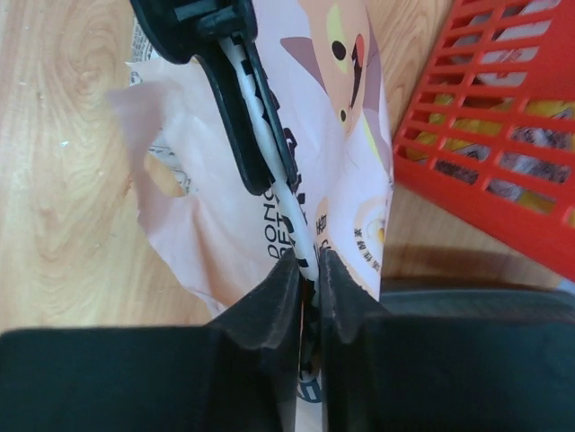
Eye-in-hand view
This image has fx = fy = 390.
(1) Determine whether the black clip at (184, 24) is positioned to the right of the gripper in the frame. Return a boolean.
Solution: False
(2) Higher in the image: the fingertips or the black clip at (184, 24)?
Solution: The black clip at (184, 24)
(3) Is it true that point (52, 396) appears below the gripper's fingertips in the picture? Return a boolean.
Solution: True
